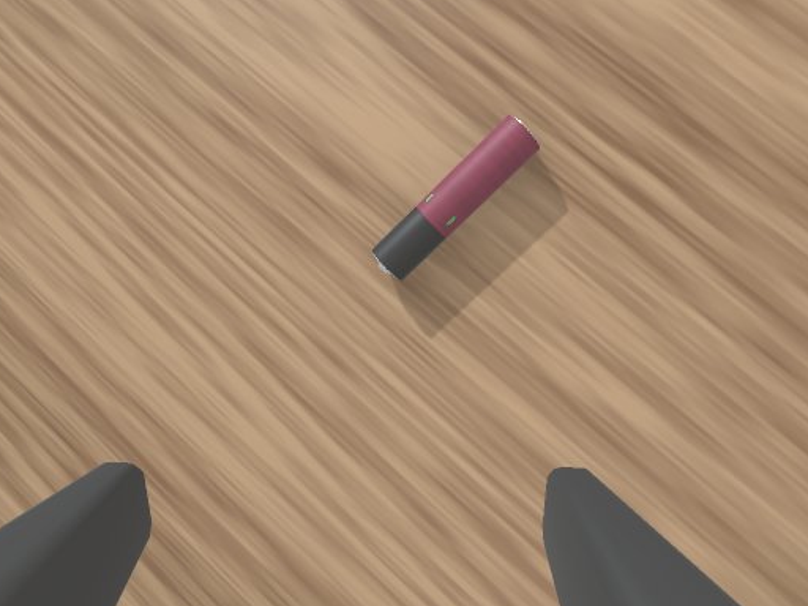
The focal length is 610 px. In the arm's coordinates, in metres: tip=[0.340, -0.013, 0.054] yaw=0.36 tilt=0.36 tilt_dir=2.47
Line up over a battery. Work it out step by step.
Battery: at (456, 198)
Where the gripper would land: (406, 429)
Offset right in the picture ≈ 0.014 m
Offset up in the picture ≈ 0.056 m
Picture right, in the arm's axes = (cos(yaw), sin(yaw)) = (cos(0.36), sin(0.36)) = (0.936, 0.352)
Picture up, in the arm's axes = (-sin(yaw), cos(yaw)) = (-0.352, 0.936)
Move = offset right × picture right + offset up × picture up = 0.014 × (0.936, 0.352) + 0.056 × (-0.352, 0.936) = (-0.007, 0.057) m
Goal = tip + move = (0.340, -0.013) + (-0.007, 0.057) = (0.333, 0.044) m
Distance to move = √((-0.007)² + 0.057²) = 0.057 m
Lined up before moving (within 0.02 m)? 0.057 ≥ 0.02, so no
